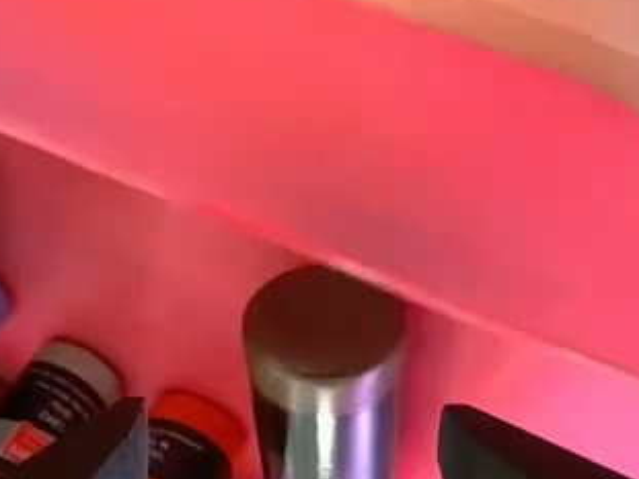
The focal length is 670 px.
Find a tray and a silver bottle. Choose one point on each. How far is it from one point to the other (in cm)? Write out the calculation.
Tray: pixel (559, 163), depth ≈ 8.3 cm
Silver bottle: pixel (323, 426), depth ≈ 14.4 cm
Difference across the image ≈ 4.9 cm
Depth difference = 14.4 − 8.3 = 6.1 cm
Straight-line distance = √(difference across the image² + depth difference²) = √(4.9² + 6.1²) = 7.8 cm
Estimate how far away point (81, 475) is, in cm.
7.7
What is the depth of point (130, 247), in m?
0.172
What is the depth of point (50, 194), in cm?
17.0
